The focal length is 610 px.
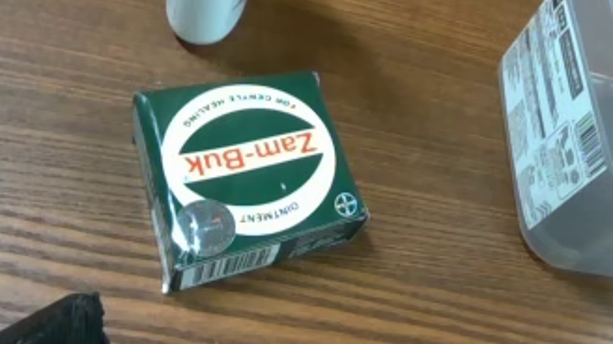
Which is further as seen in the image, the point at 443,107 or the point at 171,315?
the point at 443,107

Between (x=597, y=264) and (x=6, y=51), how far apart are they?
236 mm

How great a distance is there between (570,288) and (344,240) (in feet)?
0.320

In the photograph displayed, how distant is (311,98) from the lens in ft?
0.705

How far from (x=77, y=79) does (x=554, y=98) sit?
0.579 ft

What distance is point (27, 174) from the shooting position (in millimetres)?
211

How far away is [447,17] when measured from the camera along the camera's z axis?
297mm

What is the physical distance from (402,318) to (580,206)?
2.92 inches

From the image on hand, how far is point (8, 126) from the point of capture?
21.7cm

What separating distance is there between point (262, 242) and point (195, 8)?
3.82 inches

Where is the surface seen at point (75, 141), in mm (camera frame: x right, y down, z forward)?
(-77, -11, 220)

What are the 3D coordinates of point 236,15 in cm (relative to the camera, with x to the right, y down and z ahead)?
(-2.8, -6.3, 24.6)

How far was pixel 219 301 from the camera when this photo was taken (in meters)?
0.206

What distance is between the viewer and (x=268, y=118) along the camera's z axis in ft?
0.680

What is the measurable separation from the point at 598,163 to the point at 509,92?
0.262ft

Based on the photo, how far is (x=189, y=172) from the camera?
19.3 cm

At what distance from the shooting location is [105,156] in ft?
0.723

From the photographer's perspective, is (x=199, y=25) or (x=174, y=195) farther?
(x=199, y=25)

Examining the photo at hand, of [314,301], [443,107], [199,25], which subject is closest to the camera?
[314,301]

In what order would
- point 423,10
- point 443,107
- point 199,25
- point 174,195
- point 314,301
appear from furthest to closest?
point 423,10 > point 443,107 > point 199,25 > point 314,301 > point 174,195

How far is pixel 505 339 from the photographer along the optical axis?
223mm

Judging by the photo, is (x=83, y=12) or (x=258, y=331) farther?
(x=83, y=12)

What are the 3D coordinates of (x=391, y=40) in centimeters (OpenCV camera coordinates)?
(4.0, -6.2, 28.1)
